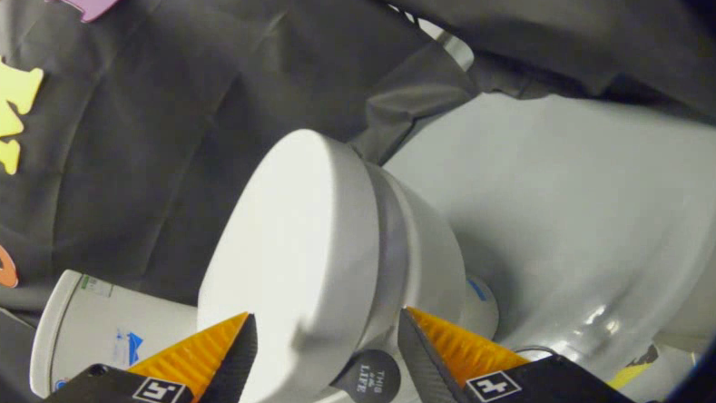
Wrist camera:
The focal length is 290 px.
Measured from the camera, the surface at 101,149 is 24.7 inches away.
The distance between the lens and the surface at 171,164 is 31.8 inches.
Comparing how far the surface at 249,34 and the surface at 395,81 are from the camera, the nearer is the surface at 249,34.
The Euclidean distance from the surface at 101,149 to the surface at 135,159 measures 5.3 inches.
Along the camera's viewing axis, the surface at 293,103 is 36.9 inches out.
The surface at 135,159 has a depth from the camera of 28.4 inches.
The surface at 181,103 is at a depth of 29.2 inches.
